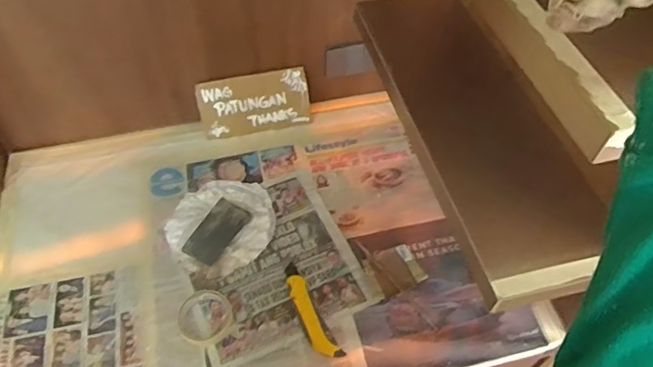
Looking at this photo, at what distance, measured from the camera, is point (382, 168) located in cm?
101.3

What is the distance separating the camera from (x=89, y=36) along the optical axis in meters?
0.926

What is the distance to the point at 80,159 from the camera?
99.1 centimetres

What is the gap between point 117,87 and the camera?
1.015 metres

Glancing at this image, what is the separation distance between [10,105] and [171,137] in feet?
0.970

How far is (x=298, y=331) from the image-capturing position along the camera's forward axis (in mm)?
807

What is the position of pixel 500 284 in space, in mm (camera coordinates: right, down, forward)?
(206, 119, 606)

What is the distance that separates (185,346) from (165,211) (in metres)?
0.260

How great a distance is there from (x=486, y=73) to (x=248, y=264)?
528 millimetres

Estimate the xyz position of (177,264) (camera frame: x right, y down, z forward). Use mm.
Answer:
(-251, 136, 865)

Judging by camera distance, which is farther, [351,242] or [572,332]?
[351,242]

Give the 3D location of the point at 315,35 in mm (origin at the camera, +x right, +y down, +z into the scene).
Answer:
(-22, -290, 1005)

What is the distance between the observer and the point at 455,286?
2.795 ft

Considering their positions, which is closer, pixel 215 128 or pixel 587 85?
pixel 587 85

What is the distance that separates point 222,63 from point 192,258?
39.8cm

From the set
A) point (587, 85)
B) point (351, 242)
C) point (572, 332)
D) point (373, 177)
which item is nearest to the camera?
point (572, 332)

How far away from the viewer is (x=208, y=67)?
102.3 cm

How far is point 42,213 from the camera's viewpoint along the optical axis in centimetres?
91.8

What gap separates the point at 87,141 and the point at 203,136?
0.752 ft

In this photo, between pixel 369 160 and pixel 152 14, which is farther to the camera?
pixel 369 160

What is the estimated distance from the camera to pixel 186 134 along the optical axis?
1.038 m

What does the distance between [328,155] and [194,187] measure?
269 millimetres

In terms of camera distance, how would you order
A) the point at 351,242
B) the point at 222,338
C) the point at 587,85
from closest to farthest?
the point at 587,85
the point at 222,338
the point at 351,242
